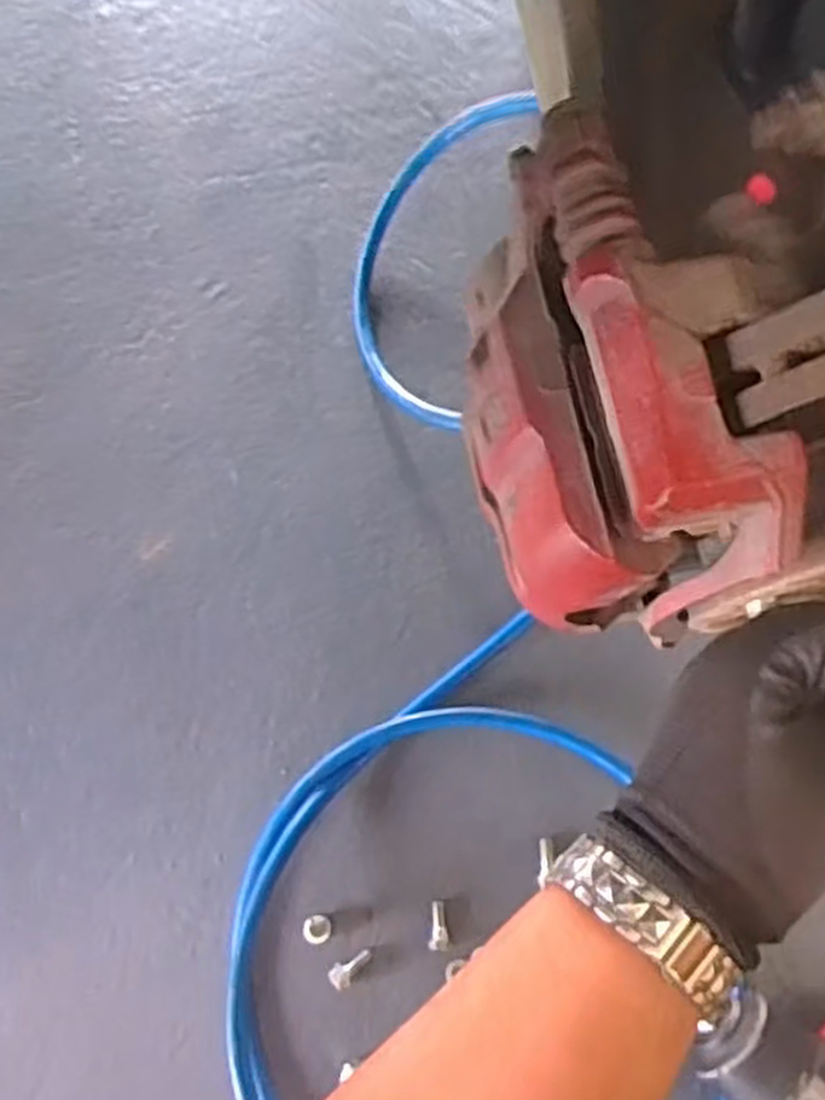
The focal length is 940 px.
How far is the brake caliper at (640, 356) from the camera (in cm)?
29.3
